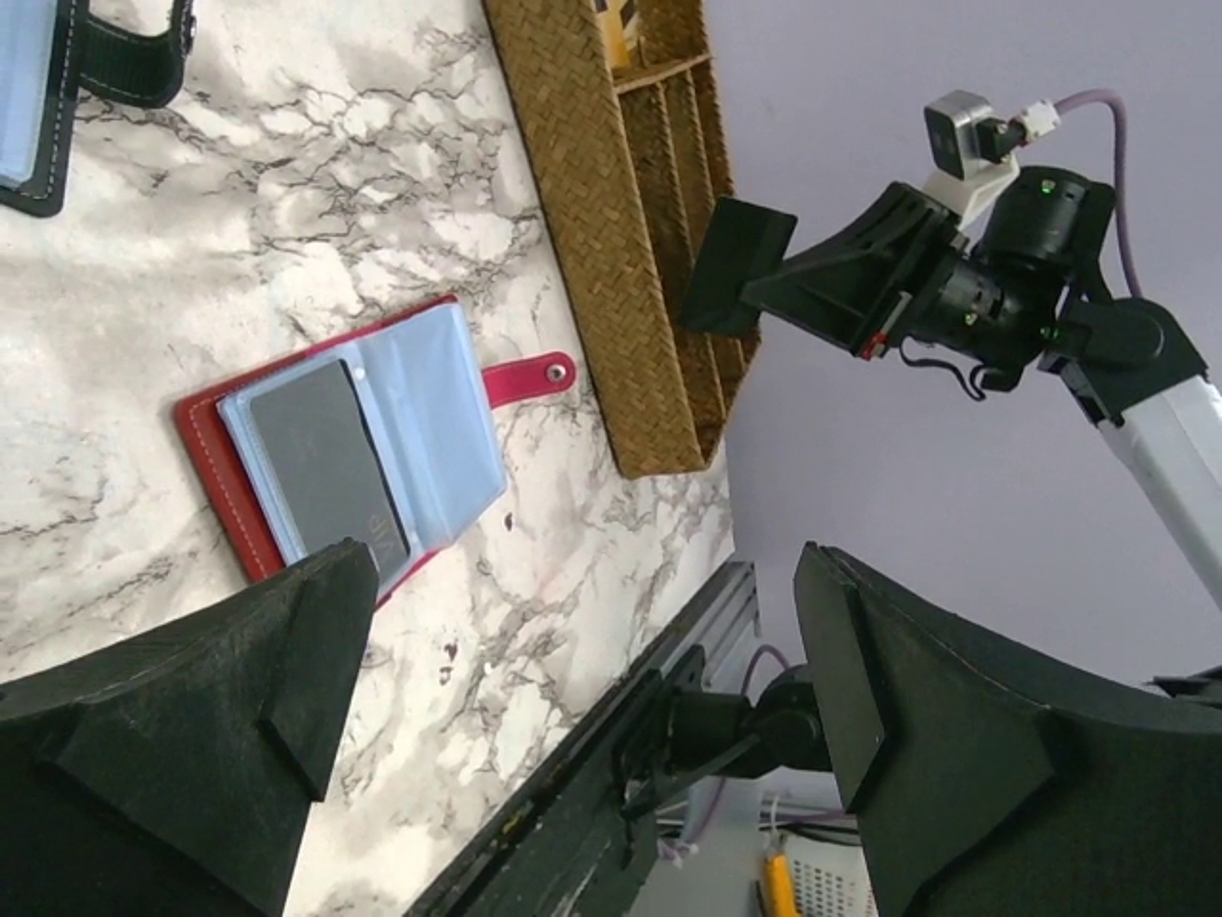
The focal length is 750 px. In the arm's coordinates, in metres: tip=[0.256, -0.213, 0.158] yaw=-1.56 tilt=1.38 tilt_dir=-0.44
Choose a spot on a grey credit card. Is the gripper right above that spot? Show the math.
Grey credit card: pixel (312, 428)
Spot straight below the gripper: (113, 580)
Offset right in the image ≈ 0.055 m
Offset up in the image ≈ 0.055 m
Image right, in the arm's axes = (cos(yaw), sin(yaw)) = (cos(-1.56), sin(-1.56)) = (0.011, -1.000)
Image up, in the arm's axes = (-sin(yaw), cos(yaw)) = (1.000, 0.011)
Move = offset right * image right + offset up * image up = 0.055 * (0.011, -1.000) + 0.055 * (1.000, 0.011) = (0.056, -0.054) m
Target = tip + move = (0.256, -0.213) + (0.056, -0.054) = (0.312, -0.267) m
Length of the move = sqrt(0.056^2 + (-0.054)^2) = 0.078 m
Lined up (within 0.02 m)? 0.078 >= 0.02, so no
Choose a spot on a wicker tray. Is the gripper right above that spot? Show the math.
Wicker tray: pixel (669, 386)
Spot straight below the gripper: (113, 580)
Offset right in the image ≈ 0.304 m
Offset up in the image ≈ 0.140 m
Image right, in the arm's axes = (cos(yaw), sin(yaw)) = (cos(-1.56), sin(-1.56)) = (0.011, -1.000)
Image up, in the arm's axes = (-sin(yaw), cos(yaw)) = (1.000, 0.011)
Move = offset right * image right + offset up * image up = 0.304 * (0.011, -1.000) + 0.140 * (1.000, 0.011) = (0.143, -0.302) m
Target = tip + move = (0.256, -0.213) + (0.143, -0.302) = (0.399, -0.515) m
Length of the move = sqrt(0.143^2 + (-0.302)^2) = 0.334 m
Lined up (within 0.02 m)? 0.334 >= 0.02, so no
